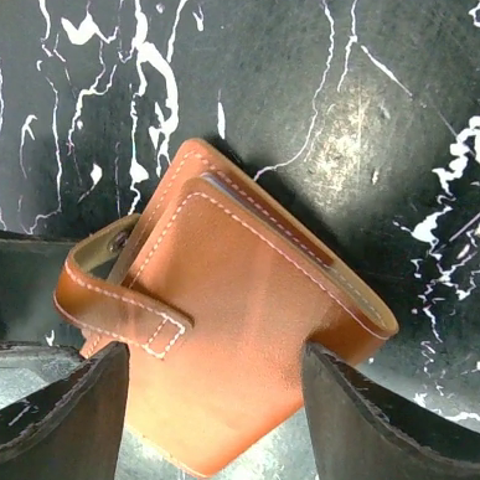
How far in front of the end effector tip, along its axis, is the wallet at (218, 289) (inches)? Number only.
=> 0.5
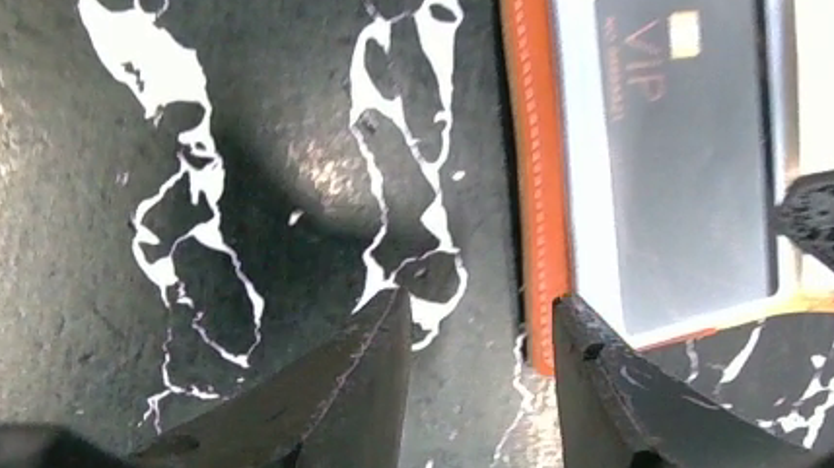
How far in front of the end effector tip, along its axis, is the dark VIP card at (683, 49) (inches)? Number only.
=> 2.8
